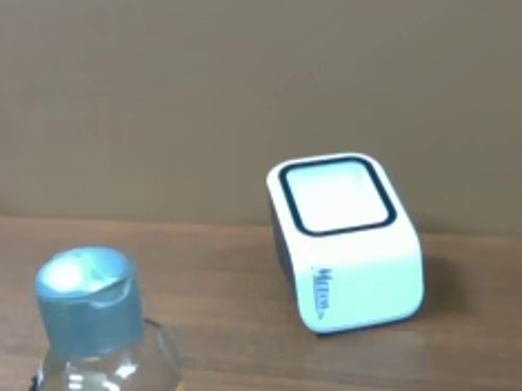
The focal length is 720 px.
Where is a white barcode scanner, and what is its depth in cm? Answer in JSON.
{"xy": [347, 241], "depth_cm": 48.3}
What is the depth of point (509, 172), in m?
0.597
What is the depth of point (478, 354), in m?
0.462
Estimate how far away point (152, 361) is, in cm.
23.4
